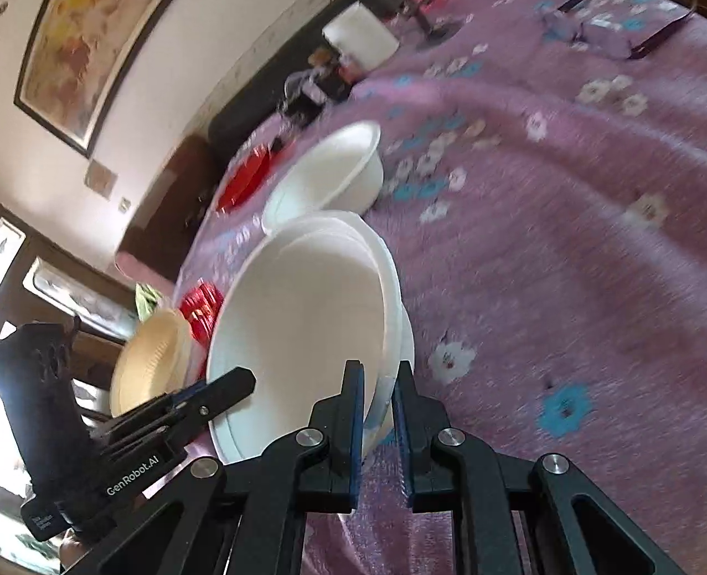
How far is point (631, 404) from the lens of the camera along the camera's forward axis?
9.2cm

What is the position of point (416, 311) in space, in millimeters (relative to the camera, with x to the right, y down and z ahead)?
(37, 14, 199)

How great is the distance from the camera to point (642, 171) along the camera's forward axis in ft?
0.394

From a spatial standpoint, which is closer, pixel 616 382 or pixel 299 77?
pixel 616 382

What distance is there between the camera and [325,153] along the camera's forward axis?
0.323m

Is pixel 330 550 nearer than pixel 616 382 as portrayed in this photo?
No

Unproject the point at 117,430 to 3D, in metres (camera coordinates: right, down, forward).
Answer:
(-0.158, 0.095, 0.171)

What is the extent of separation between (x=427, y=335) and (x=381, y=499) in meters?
0.092

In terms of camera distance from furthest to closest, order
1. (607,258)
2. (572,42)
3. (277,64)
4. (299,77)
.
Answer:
(277,64)
(299,77)
(572,42)
(607,258)

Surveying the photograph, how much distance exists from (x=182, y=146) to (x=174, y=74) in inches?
18.63

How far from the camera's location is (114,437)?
0.543 ft

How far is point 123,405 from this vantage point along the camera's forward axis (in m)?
0.301

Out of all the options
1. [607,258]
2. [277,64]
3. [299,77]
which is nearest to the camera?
[607,258]

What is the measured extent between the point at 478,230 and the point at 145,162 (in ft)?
8.527

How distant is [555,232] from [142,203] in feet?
6.052

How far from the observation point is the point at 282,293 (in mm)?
202

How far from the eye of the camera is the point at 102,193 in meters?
2.204

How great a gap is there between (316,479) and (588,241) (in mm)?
155

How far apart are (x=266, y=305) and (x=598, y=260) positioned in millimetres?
185

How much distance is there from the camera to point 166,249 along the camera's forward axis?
4.840 feet

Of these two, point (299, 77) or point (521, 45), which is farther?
point (299, 77)

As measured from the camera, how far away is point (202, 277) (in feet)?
1.812

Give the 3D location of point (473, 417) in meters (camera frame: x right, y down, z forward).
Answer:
(0.054, 0.060, 0.141)
